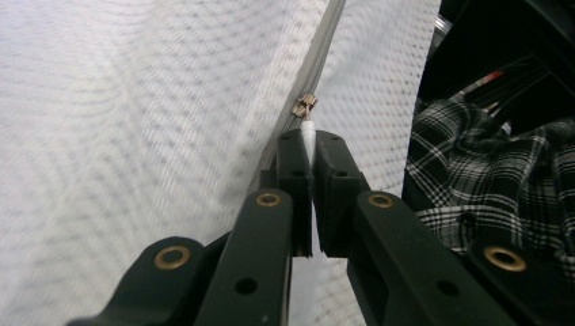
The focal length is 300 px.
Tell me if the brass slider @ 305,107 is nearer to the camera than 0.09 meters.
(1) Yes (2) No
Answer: (2) No
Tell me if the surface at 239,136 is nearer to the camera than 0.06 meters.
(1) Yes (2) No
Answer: (2) No
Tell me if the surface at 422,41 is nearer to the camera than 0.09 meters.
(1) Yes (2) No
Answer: (2) No
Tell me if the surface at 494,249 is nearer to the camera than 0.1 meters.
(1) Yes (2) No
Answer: (1) Yes
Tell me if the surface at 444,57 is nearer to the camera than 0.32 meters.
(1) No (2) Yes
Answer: (1) No
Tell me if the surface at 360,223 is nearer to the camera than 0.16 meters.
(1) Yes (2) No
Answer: (1) Yes
